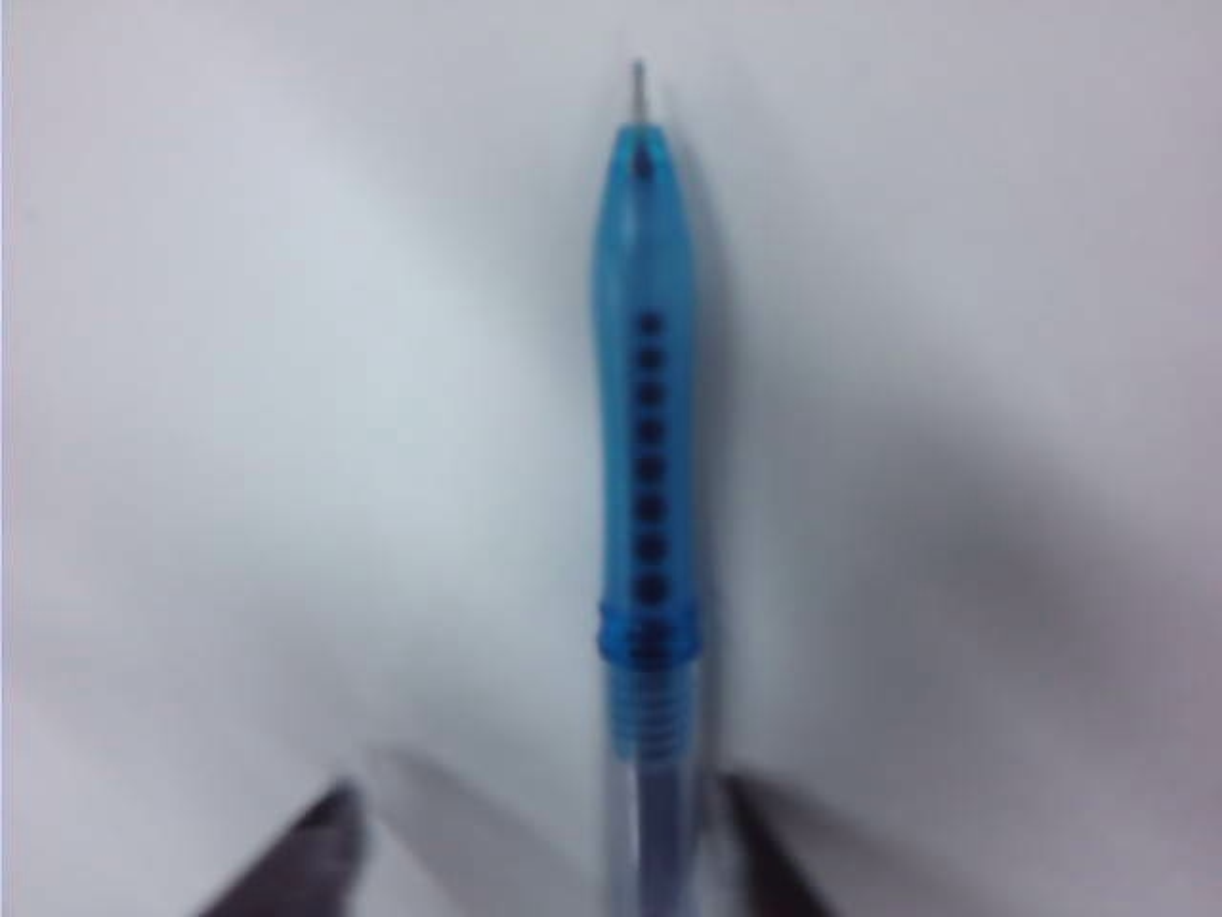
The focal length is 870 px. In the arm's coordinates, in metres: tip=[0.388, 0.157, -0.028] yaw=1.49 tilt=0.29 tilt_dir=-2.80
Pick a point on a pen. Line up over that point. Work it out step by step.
Pen: at (642, 247)
Where the gripper would land: (563, 727)
Gap right in the image ≈ 0.009 m
Gap up in the image ≈ 0.059 m
Image right, in the arm's axes = (cos(yaw), sin(yaw)) = (cos(1.49), sin(1.49)) = (0.081, 0.997)
Image up, in the arm's axes = (-sin(yaw), cos(yaw)) = (-0.997, 0.081)
Move = gap right × image right + gap up × image up = 0.009 × (0.081, 0.997) + 0.059 × (-0.997, 0.081) = (-0.058, 0.014) m
New position = tip + move = (0.388, 0.157) + (-0.058, 0.014) = (0.330, 0.171) m
Distance to move = √((-0.058)² + 0.014²) = 0.060 m
Lined up already (within 0.02 m)? 0.060 ≥ 0.02, so no
